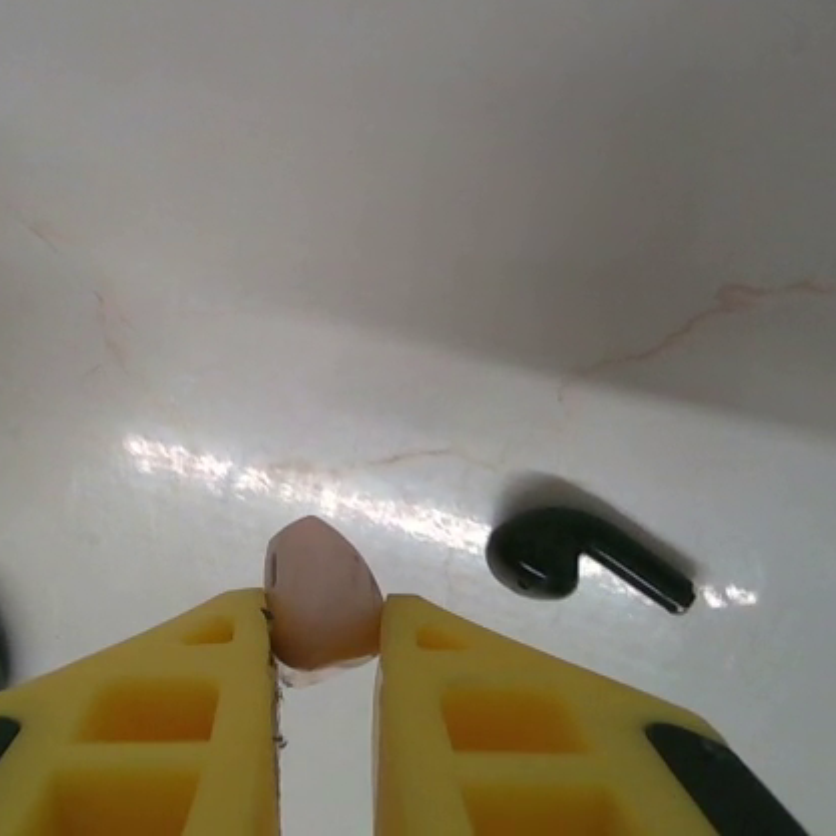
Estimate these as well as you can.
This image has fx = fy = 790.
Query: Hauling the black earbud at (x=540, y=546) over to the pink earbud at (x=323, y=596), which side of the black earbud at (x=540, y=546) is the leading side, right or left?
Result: Left.
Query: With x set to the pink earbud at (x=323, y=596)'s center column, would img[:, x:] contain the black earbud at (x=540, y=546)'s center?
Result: Yes.
